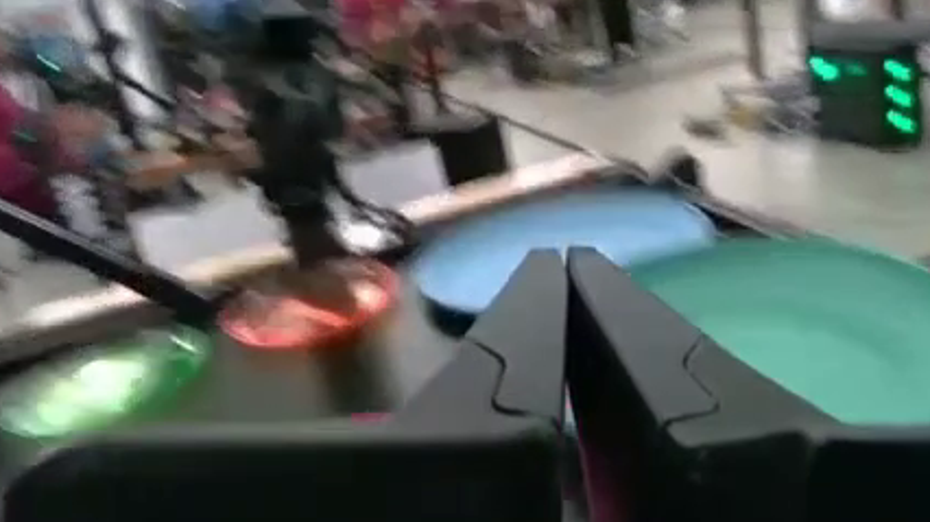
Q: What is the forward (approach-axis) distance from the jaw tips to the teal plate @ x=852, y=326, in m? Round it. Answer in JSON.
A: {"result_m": 0.29}
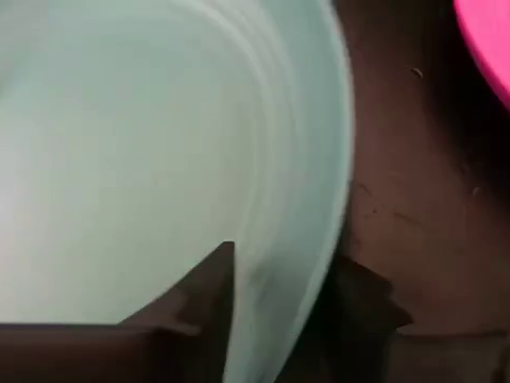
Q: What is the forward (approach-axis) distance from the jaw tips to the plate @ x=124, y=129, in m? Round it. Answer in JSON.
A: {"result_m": 0.06}
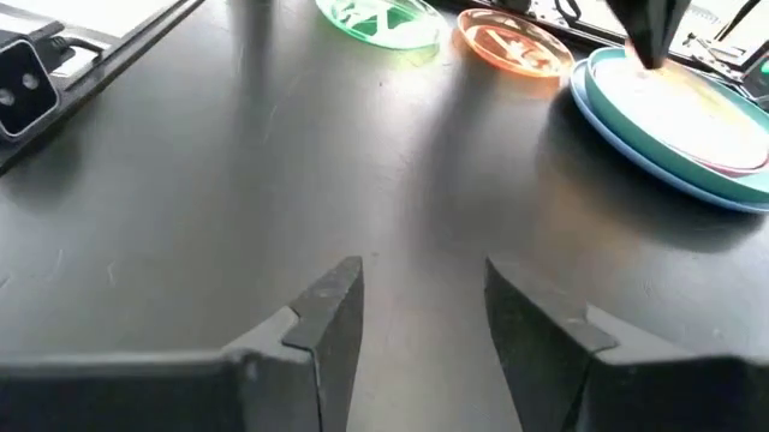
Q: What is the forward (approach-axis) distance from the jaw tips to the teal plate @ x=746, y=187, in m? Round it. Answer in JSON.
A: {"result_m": 0.25}
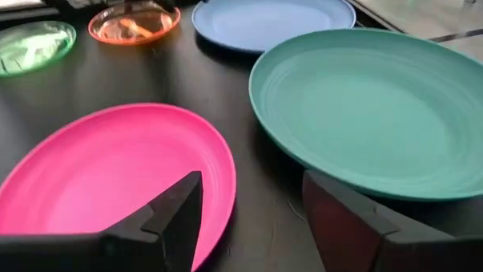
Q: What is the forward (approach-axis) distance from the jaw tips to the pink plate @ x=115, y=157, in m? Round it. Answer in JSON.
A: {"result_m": 0.16}
